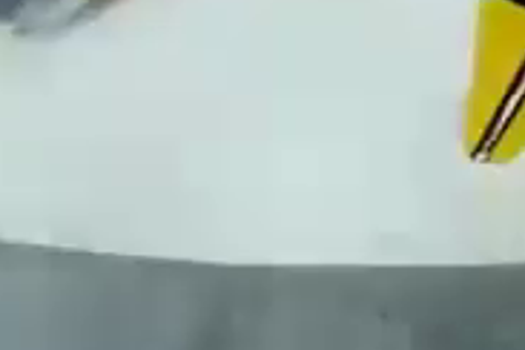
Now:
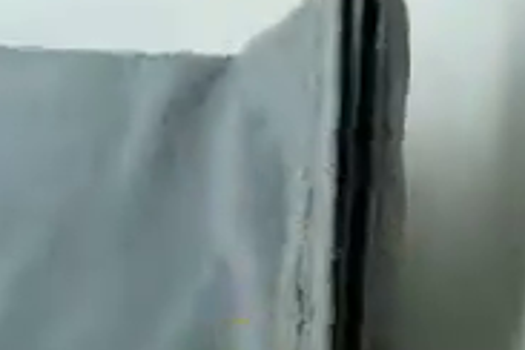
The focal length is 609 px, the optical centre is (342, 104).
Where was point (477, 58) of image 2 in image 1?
[517, 237]
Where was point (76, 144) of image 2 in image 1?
out of view
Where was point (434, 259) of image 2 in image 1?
out of view
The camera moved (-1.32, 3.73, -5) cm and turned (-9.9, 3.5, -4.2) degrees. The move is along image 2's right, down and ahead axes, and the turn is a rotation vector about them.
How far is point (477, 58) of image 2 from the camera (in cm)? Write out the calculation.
Same point in image 1: (517, 237)
Lens distortion: too large to triangulate
Depth ≈ 28.0 cm
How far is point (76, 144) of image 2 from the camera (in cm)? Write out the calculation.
Same point in image 1: out of view, so can't triangulate
Depth ≈ 24.7 cm
